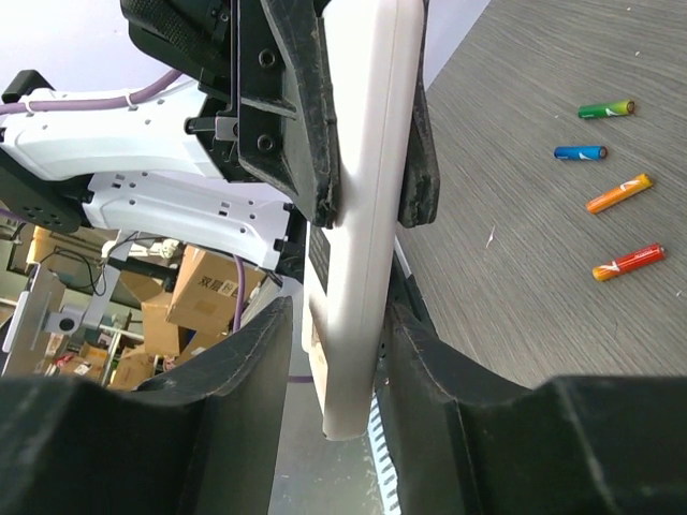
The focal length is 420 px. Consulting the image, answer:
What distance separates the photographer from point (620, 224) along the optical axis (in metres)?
0.297

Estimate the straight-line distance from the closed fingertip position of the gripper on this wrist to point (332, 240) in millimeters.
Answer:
43

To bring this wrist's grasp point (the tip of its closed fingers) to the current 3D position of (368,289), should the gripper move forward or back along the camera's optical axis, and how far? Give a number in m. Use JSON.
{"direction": "back", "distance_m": 0.037}

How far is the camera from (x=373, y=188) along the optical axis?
3.98 inches

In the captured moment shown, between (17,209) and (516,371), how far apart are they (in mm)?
462

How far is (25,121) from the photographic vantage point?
0.325m

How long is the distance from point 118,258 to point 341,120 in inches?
29.47

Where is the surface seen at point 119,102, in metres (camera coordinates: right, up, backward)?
(-0.167, 0.115, -0.308)

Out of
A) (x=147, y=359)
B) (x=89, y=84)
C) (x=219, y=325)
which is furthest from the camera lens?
(x=147, y=359)

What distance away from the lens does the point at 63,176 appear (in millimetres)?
360

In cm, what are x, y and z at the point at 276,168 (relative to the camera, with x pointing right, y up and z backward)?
(-2.3, 3.0, -14.1)

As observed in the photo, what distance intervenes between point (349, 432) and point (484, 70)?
0.508 m

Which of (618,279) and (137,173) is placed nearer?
(618,279)

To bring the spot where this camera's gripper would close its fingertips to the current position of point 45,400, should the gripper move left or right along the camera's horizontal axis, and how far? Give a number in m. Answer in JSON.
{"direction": "left", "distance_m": 0.021}

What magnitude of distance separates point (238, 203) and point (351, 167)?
1.147 feet

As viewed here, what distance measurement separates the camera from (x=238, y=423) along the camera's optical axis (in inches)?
2.88

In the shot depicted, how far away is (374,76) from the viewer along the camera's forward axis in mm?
93

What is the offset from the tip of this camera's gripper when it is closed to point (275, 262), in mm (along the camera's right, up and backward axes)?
(-69, 13, -286)

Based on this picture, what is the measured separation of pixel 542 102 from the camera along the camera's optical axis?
408 millimetres

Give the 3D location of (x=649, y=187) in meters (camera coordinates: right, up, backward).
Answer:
(0.211, 0.048, -0.288)

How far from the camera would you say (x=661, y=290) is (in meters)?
0.259

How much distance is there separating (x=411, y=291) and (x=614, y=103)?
0.256m

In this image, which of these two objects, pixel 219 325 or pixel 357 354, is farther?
pixel 219 325

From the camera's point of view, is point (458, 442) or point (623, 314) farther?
point (623, 314)

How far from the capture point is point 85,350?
2974 millimetres

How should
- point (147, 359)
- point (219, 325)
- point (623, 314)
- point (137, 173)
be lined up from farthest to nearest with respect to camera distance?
point (147, 359) → point (219, 325) → point (137, 173) → point (623, 314)

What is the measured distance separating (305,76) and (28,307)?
62.4cm
